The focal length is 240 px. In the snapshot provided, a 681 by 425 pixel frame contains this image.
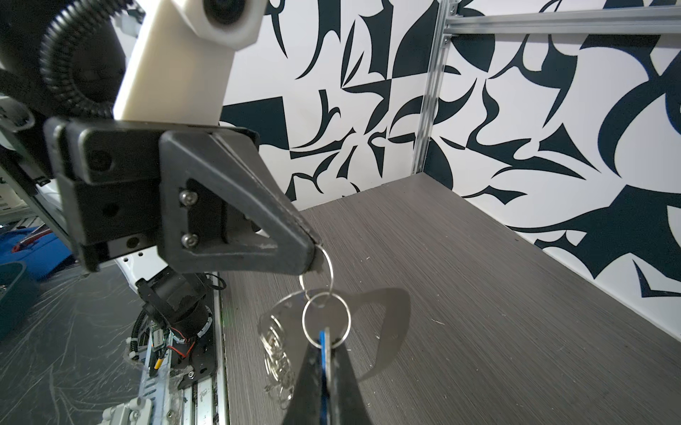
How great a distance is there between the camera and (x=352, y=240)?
24.07 inches

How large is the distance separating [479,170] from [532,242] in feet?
0.719

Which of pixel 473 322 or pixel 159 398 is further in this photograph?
pixel 473 322

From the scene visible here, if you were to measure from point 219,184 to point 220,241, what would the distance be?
41mm

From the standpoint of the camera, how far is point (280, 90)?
593mm

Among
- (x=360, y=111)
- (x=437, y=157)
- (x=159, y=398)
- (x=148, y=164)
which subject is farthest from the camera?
(x=437, y=157)

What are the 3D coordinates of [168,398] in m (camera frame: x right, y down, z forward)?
(-0.240, 0.264, 0.365)

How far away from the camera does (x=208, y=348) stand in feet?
1.365

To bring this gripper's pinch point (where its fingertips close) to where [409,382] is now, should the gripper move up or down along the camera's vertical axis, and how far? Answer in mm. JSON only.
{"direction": "down", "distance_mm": 194}

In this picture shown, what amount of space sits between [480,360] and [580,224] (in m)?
0.373

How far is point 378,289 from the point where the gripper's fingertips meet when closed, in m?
0.429

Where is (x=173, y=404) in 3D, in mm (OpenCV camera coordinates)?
(-228, 269, 358)

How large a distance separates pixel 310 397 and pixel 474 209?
76.0 centimetres

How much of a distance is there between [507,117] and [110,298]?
39.17 inches

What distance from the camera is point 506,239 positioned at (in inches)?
23.08

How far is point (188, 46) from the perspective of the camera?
0.351ft

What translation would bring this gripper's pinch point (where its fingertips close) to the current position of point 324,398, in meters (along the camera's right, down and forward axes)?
(0.001, -0.004, -0.031)

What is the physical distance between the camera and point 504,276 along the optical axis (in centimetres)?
50.6

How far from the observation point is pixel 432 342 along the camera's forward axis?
1.352 feet

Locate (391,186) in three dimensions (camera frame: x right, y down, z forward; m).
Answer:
(0.221, -0.088, 0.792)

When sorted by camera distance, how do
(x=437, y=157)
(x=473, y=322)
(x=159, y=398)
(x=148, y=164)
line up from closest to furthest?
(x=148, y=164) < (x=159, y=398) < (x=473, y=322) < (x=437, y=157)

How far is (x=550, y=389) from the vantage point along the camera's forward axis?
0.354 m

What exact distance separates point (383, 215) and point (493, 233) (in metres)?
0.276

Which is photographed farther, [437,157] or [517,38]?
[437,157]

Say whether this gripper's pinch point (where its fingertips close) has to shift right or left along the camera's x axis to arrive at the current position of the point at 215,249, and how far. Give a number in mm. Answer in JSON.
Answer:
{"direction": "left", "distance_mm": 54}

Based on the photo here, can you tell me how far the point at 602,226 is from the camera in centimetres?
47.5

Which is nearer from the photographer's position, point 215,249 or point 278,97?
point 215,249
